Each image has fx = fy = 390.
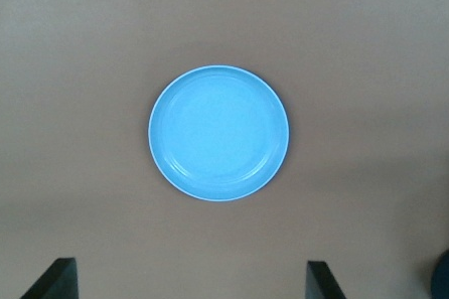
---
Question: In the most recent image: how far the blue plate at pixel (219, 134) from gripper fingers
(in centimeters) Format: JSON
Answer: {"value_cm": 41.0}

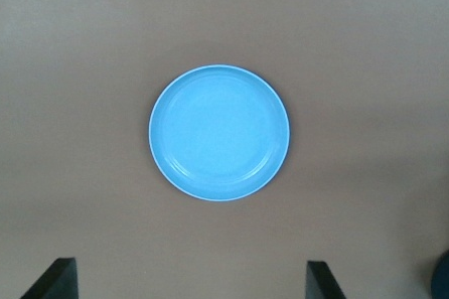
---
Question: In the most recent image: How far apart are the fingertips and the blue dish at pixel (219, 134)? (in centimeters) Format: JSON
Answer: {"value_cm": 40.9}

